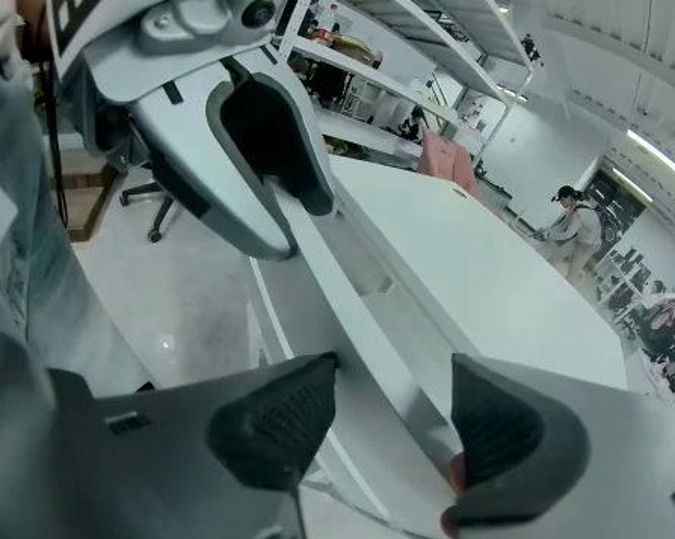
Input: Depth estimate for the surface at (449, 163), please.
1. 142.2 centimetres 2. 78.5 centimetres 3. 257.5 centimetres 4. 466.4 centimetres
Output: 1
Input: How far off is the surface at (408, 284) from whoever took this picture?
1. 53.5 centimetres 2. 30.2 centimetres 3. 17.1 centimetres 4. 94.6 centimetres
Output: 2
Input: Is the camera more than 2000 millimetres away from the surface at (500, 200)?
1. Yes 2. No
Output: 1
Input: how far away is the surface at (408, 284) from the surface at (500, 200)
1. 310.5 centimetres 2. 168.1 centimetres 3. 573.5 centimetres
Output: 3
